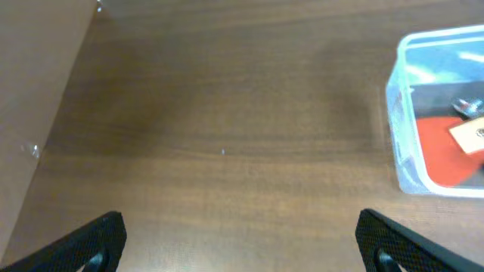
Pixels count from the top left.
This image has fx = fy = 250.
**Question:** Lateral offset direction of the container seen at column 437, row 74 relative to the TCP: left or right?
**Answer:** right

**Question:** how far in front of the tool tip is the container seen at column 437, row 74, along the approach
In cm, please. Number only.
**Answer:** 27.1

